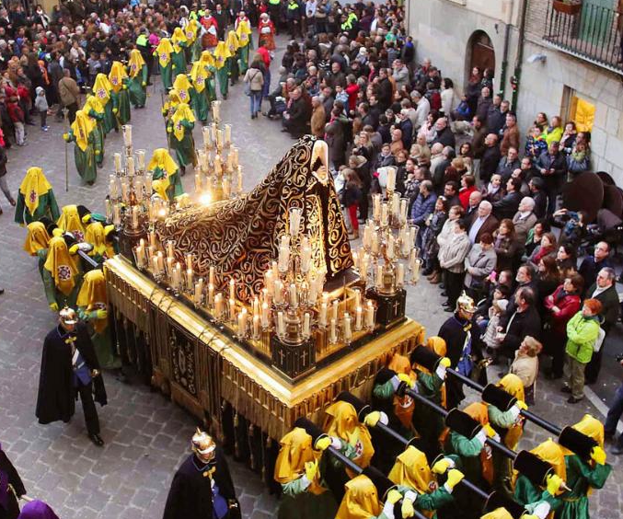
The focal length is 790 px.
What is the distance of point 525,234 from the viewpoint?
36.9 feet

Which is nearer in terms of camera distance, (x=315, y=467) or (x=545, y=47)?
(x=315, y=467)

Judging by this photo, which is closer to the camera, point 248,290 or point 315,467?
point 315,467

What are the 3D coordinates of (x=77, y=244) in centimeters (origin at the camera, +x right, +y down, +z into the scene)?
(-308, -20, 1036)

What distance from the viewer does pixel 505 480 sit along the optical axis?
284 inches

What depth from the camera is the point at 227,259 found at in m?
8.41

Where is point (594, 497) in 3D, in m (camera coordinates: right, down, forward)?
(2.86, 2.41, 8.08)

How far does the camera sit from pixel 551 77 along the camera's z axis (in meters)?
15.5

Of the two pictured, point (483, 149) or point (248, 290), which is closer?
point (248, 290)

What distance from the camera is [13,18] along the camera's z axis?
80.9ft

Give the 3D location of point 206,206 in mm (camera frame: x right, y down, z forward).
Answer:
(-1253, -630, 9446)

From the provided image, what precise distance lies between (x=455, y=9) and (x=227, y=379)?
14194 millimetres

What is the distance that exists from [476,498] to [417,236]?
646cm

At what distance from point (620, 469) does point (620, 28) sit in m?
7.86

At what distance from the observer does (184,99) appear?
17361mm

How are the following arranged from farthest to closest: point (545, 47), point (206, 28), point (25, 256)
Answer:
1. point (206, 28)
2. point (545, 47)
3. point (25, 256)

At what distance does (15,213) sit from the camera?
1398 centimetres

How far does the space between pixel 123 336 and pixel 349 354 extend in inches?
132

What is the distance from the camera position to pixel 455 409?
7.08 meters

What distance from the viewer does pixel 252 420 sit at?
7771 mm

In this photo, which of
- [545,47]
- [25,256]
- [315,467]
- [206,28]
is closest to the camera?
[315,467]

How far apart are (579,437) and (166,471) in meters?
4.23

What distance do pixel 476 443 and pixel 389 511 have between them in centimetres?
113
